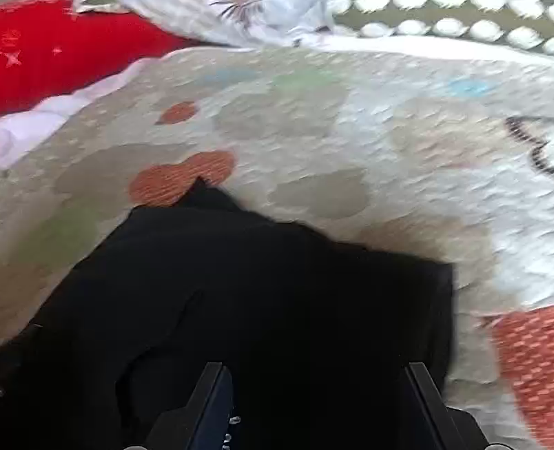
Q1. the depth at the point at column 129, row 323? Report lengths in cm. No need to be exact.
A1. ~18 cm

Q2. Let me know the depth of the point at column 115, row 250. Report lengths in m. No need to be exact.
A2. ~0.22 m

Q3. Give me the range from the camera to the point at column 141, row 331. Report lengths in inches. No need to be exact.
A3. ~7 in

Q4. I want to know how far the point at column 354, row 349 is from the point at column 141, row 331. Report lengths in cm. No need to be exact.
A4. ~9 cm

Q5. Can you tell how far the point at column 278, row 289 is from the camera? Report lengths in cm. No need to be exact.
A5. ~17 cm

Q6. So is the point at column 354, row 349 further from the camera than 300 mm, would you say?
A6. nope

